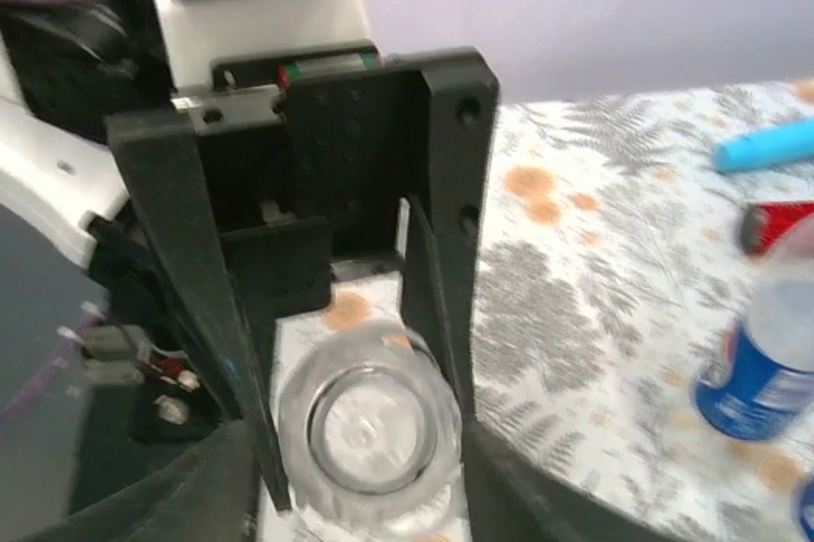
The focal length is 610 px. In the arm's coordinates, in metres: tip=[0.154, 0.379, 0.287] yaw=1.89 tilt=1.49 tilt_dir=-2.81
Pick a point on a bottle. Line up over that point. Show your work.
Bottle: at (790, 346)
Spot straight below the gripper: (357, 434)
Gap right in the picture ≈ 0.186 m
Gap up in the picture ≈ 0.095 m
Picture right, in the arm's axes = (cos(yaw), sin(yaw)) = (cos(1.89), sin(1.89)) = (-0.314, 0.949)
Picture up, in the arm's axes = (-sin(yaw), cos(yaw)) = (-0.949, -0.314)
Move = gap right × picture right + gap up × picture up = 0.186 × (-0.314, 0.949) + 0.095 × (-0.949, -0.314) = (-0.149, 0.147) m
New position = tip + move = (0.154, 0.379) + (-0.149, 0.147) = (0.005, 0.526) m
Length of the move = √((-0.149)² + 0.147²) = 0.209 m
Lined up to begin with (within 0.02 m)? 0.209 ≥ 0.02, so no
